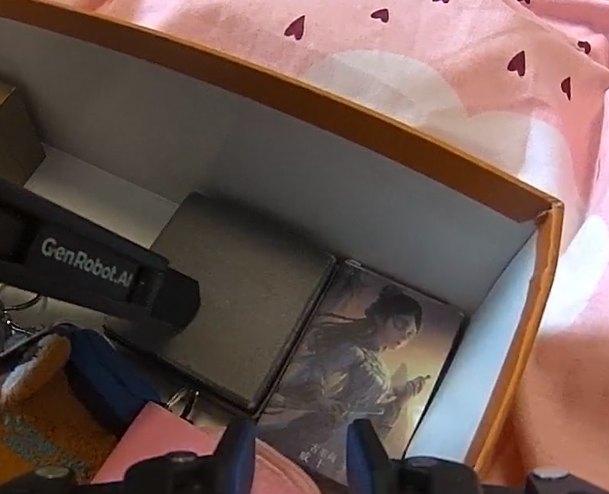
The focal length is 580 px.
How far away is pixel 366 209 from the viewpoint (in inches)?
8.69

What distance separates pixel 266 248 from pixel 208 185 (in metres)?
0.041

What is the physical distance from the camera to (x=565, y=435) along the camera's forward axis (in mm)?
190

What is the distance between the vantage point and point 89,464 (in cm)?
18.5

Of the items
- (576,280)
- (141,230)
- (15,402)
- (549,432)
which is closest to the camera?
(15,402)

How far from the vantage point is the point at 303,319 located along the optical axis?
0.769 feet

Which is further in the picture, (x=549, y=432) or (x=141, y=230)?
(x=141, y=230)

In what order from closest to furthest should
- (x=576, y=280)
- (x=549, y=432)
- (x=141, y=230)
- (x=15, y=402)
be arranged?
1. (x=15, y=402)
2. (x=549, y=432)
3. (x=576, y=280)
4. (x=141, y=230)

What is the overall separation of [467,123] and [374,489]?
23.0cm

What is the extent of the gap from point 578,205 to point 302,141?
155 mm

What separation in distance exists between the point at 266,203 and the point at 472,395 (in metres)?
0.121

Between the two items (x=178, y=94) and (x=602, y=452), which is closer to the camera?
(x=602, y=452)

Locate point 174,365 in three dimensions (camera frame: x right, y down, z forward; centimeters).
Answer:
(-4.9, 4.5, 21.9)

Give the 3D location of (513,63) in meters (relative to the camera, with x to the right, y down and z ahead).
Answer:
(0.110, -0.098, 0.290)

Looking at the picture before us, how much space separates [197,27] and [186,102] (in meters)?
0.114

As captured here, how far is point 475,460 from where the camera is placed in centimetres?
13.3

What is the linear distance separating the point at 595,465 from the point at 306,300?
127 mm

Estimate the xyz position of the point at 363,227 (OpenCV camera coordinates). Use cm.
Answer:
(2.3, -0.8, 23.1)

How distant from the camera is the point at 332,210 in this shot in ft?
0.758

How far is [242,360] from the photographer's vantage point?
222mm

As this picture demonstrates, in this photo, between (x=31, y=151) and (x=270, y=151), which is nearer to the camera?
(x=270, y=151)

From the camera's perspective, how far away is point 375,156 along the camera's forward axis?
19.3cm

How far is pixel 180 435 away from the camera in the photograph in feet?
0.618
